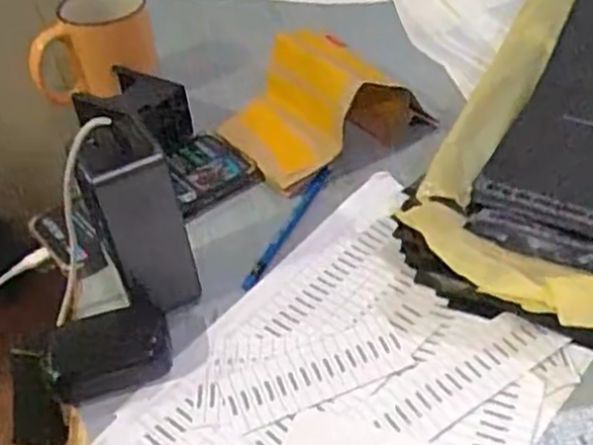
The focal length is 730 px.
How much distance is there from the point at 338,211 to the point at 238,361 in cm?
15.2

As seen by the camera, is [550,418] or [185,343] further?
[185,343]

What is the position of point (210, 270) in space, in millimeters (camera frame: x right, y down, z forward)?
(-62, 35, 542)

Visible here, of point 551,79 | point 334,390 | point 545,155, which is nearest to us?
point 334,390

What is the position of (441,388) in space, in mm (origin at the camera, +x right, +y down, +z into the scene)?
(89, 102, 445)

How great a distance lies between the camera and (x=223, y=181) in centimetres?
61.6

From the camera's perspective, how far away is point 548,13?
68.9 cm

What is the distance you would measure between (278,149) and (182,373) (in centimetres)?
24.2

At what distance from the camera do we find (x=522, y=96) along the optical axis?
1.983ft

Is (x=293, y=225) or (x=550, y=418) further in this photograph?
(x=293, y=225)

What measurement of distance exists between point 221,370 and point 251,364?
19 millimetres

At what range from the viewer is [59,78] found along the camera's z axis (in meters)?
0.704

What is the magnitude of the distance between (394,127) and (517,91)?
111mm

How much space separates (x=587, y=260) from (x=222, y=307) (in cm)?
24.8

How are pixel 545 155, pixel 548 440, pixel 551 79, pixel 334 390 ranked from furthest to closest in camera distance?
pixel 551 79 → pixel 545 155 → pixel 334 390 → pixel 548 440

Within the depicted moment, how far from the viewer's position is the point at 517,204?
51.3 centimetres

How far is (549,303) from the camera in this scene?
43.9 cm

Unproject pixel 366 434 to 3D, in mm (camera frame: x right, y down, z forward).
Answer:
(41, 123, 429)

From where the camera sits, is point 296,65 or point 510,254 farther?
point 296,65

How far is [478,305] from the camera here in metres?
0.487

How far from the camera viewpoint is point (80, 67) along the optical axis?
2.276 ft

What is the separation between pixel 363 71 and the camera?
2.007 ft

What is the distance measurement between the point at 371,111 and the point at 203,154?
5.90 inches
